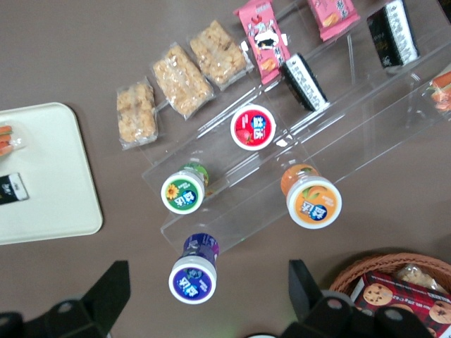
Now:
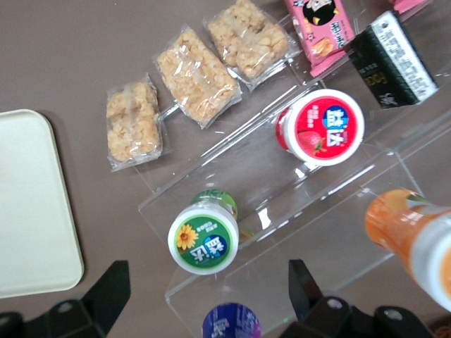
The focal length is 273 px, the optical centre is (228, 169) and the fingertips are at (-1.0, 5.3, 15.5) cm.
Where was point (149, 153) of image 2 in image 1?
[148, 137]
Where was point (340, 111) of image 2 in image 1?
[261, 118]
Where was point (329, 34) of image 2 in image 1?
[272, 56]
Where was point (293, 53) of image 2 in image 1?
[249, 67]
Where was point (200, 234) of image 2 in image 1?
[180, 190]
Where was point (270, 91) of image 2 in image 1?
[236, 91]
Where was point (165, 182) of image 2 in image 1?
[160, 157]
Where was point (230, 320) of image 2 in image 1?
[198, 241]
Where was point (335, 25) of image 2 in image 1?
[276, 50]
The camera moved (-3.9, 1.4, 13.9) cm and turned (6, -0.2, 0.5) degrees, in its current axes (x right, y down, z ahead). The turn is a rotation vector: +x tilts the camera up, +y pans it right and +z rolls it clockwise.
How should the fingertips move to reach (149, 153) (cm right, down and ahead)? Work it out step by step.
Same point in image 1: (148, 137)
Lens distortion: small
With the camera's turn undone = (148, 137) rotated by (-6, 0.2, -0.5) degrees = (149, 166)
Parallax in y = 166 - 153 = 13 px
Pixels from centre = 166 - 169 = -3 px
Depth = (focal length * move down - pixels from centre * move ahead) / parallax = (273 * 1.4 - (-3) * 13.9) / 13 = (382.2 - (-41.7)) / 13 = 423.9 / 13 = 32.6 cm
Right of the camera ≈ -9.6 cm
Down from the camera ≈ -2.0 cm
From the fingertips = (right, down, depth) - fingertips = (-9.6, -2.0, 32.6) - (-1.0, 5.3, 15.5) = (-8.6, -7.3, 17.1) cm
Between the fingers? no
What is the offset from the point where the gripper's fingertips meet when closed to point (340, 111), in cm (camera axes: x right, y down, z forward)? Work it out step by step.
Same point in image 1: (261, 118)
Lens distortion: small
With the camera's turn undone = (261, 118) rotated by (-6, 0.2, -0.5) degrees = (261, 147)
Parallax in x = 261 - 340 = -79 px
Pixels from centre = 261 - 228 = 33 px
Depth = (focal length * move right - pixels from centre * move ahead) / parallax = (273 * (-3.9) - 33 * 13.9) / (-79) = (-1064.7 - 458.7) / (-79) = -1523.4 / (-79) = 19.3 cm
Right of the camera = (x - centre x) * depth / focal length = (340 - 228) * 19.3 / 273 = 7.9 cm
Down from the camera = (y - centre y) * depth / focal length = (111 - 169) * 19.3 / 273 = -4.1 cm
From the fingertips = (right, down, depth) - fingertips = (7.9, -4.1, 19.3) - (-1.0, 5.3, 15.5) = (8.9, -9.4, 3.8) cm
Between the fingers? no
